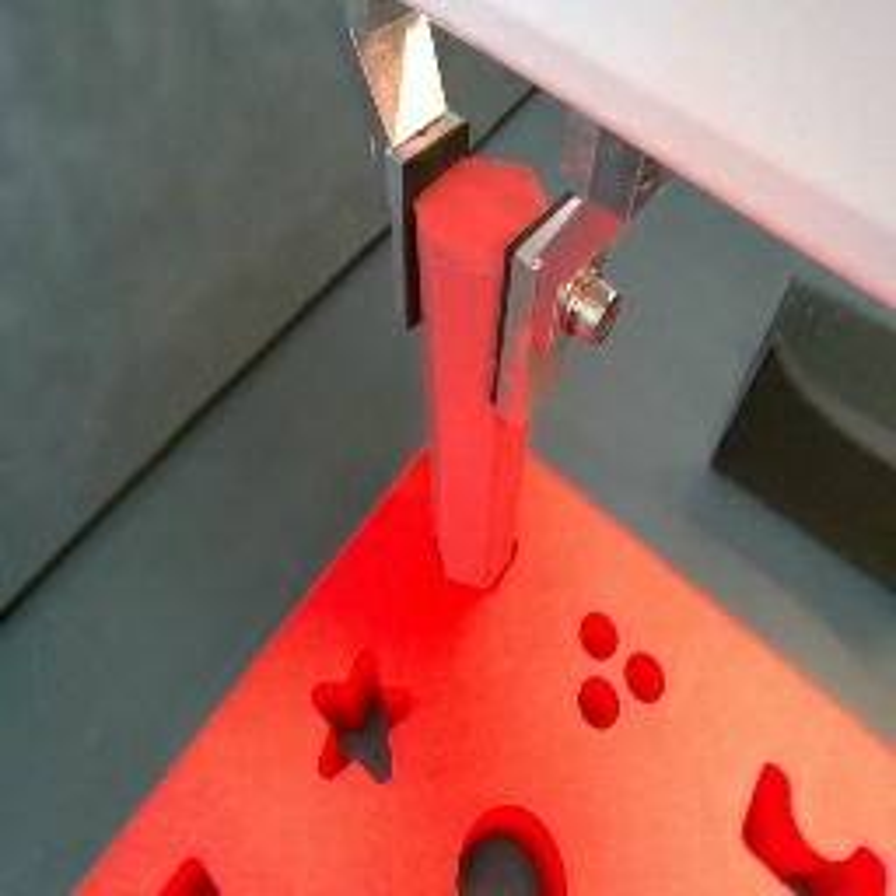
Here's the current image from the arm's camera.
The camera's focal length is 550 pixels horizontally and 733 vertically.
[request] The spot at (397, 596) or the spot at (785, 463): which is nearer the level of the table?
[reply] the spot at (785, 463)
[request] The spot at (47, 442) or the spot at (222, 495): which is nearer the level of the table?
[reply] the spot at (222, 495)
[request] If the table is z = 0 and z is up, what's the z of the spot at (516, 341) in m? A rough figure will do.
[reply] approx. 0.17 m
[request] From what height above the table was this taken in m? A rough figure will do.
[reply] approx. 0.25 m
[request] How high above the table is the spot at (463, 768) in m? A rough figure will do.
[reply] approx. 0.05 m
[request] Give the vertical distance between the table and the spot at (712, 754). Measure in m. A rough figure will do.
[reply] approx. 0.05 m
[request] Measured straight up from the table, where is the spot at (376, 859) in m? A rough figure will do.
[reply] approx. 0.05 m
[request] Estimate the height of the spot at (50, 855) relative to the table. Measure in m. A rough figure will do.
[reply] approx. 0.00 m
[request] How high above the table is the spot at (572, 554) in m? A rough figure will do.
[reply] approx. 0.05 m
